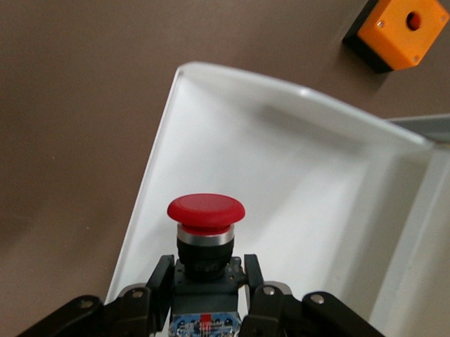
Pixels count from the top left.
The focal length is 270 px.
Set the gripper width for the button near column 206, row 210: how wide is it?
approximately 1.5 in

